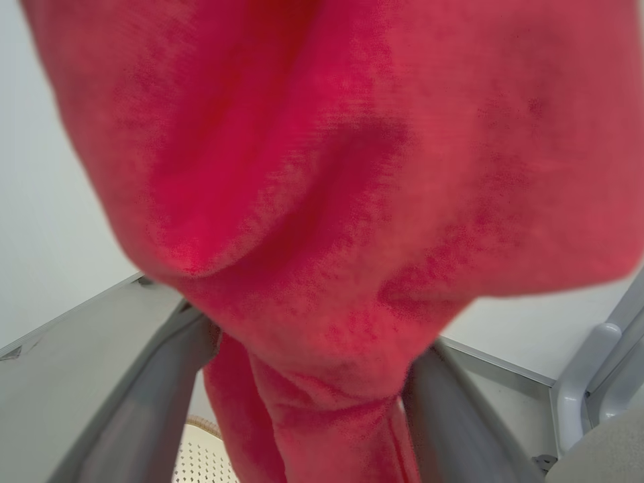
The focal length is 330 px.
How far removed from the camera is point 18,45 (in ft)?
1.382

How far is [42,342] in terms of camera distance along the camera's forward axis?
637 mm

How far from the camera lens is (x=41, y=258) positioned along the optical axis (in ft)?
1.793

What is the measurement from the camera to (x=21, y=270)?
1.706 feet

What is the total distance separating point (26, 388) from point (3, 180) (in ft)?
1.287

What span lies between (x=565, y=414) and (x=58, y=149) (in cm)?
99.5

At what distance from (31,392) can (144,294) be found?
316 mm

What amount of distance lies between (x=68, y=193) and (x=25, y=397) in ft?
1.272

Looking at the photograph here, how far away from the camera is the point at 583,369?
2.016ft

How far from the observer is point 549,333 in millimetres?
629

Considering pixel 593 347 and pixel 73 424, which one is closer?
pixel 73 424

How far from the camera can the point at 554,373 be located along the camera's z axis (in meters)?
0.655

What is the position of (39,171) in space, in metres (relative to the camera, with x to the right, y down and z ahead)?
(-0.483, -0.121, 0.502)

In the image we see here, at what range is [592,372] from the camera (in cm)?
60.9

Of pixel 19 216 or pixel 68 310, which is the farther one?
pixel 68 310

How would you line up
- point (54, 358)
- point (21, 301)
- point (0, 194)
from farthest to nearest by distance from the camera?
point (54, 358) → point (21, 301) → point (0, 194)

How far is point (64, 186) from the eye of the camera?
0.546m

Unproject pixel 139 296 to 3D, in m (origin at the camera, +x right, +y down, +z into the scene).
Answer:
(-0.471, 0.144, 0.801)

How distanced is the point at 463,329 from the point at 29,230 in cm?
84.2

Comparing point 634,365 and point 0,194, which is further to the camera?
point 634,365

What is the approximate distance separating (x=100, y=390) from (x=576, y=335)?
34.27 inches

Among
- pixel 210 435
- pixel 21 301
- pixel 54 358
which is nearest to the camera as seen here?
pixel 210 435

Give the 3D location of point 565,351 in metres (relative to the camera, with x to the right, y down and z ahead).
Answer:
(0.439, 0.198, 0.630)
